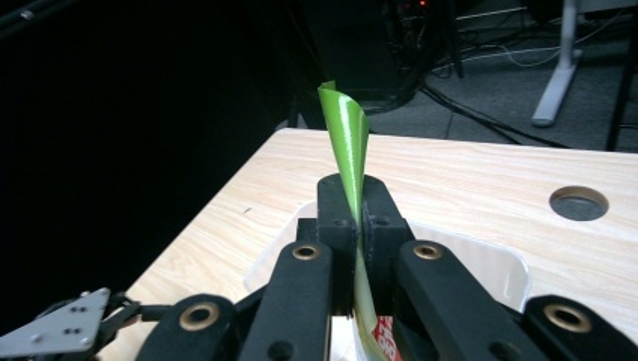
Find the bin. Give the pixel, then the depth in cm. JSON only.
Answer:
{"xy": [488, 263], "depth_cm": 27.1}

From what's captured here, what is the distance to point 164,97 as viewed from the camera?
45.57 inches

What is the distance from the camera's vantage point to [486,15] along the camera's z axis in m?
2.13

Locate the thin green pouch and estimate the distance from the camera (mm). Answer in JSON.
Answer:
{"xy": [346, 142], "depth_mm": 91}

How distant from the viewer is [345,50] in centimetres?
166.2

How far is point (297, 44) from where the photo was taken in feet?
4.86

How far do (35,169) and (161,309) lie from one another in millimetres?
803

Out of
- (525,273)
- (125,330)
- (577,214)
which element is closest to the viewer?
(525,273)

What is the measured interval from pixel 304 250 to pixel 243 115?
1439mm

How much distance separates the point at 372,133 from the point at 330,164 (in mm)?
1251

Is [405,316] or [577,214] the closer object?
[405,316]

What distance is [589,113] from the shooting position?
1.27m

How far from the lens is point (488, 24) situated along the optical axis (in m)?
2.08

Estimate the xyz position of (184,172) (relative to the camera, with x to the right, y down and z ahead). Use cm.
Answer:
(-51.2, -3.0, 124.6)

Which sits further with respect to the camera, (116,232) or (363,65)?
(363,65)

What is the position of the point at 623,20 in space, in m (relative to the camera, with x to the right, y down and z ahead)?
(1.468, -0.770, 1.571)

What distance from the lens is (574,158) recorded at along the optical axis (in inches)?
15.43

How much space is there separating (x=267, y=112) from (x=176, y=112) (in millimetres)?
461

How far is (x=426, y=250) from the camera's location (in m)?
0.07
